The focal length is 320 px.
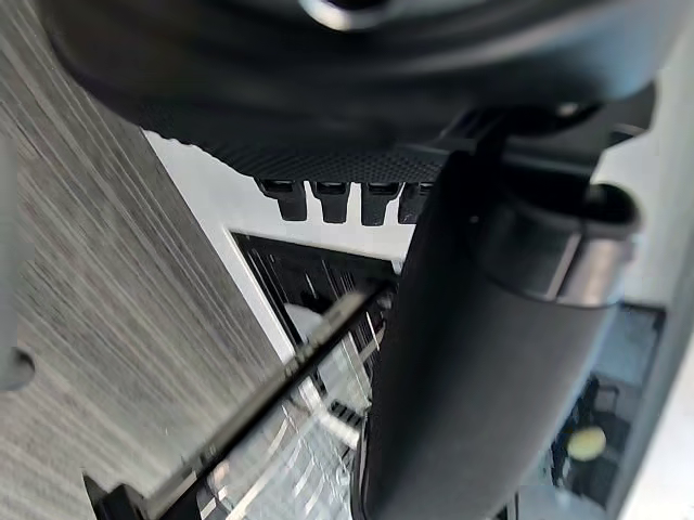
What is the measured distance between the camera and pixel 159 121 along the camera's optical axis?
1.99 inches

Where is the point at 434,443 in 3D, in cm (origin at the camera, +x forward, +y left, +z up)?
(5.6, -1.2, -2.9)

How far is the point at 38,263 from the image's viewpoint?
0.499 meters

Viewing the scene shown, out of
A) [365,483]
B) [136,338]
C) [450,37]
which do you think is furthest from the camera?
[136,338]

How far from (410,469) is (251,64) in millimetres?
69

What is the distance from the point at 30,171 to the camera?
18.59 inches

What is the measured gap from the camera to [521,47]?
0.038 m

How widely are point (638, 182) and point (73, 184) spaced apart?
27.83 inches

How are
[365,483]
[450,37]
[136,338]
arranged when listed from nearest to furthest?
1. [450,37]
2. [365,483]
3. [136,338]

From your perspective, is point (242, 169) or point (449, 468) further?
point (242, 169)

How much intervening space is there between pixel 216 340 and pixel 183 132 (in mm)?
787

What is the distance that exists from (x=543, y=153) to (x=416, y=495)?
63 mm

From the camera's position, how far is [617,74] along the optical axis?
4.1cm

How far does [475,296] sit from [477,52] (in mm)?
31

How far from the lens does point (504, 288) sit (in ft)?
0.148

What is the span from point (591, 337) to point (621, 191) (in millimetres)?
22

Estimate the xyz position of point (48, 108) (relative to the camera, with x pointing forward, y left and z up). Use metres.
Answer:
(0.473, 0.473, 0.251)

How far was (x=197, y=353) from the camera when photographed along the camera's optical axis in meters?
0.729

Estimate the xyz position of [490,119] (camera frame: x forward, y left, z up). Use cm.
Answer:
(4.8, -1.9, 2.3)

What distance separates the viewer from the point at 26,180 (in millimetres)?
470

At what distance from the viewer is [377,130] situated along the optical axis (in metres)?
0.049

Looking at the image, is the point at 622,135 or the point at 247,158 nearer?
the point at 622,135

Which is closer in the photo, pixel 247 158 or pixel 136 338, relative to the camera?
pixel 247 158
